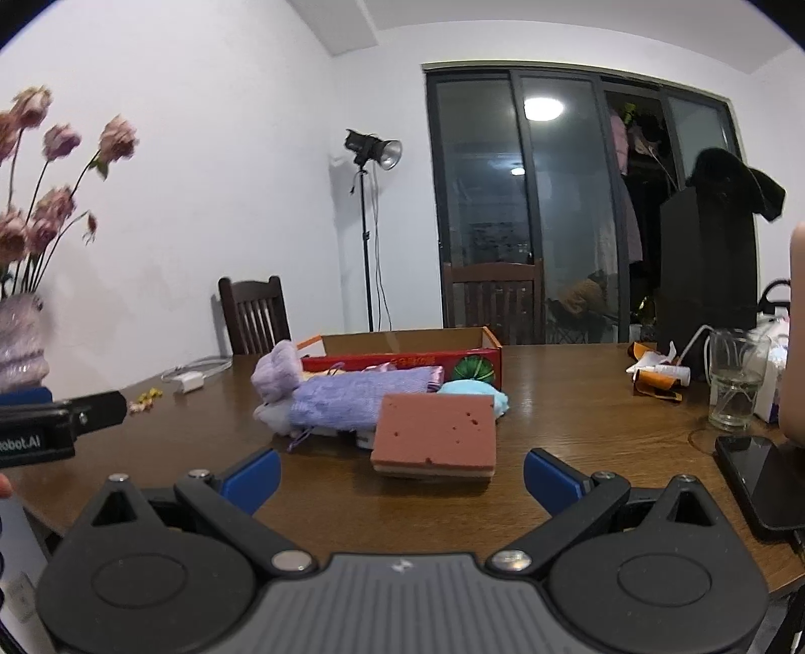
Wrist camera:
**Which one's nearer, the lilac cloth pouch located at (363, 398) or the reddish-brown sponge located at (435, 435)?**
the reddish-brown sponge

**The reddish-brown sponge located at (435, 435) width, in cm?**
roughly 10 centimeters

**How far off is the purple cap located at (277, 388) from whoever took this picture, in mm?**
roughly 386 millimeters

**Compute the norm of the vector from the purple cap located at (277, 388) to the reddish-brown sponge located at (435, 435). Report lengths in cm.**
roughly 19 centimeters

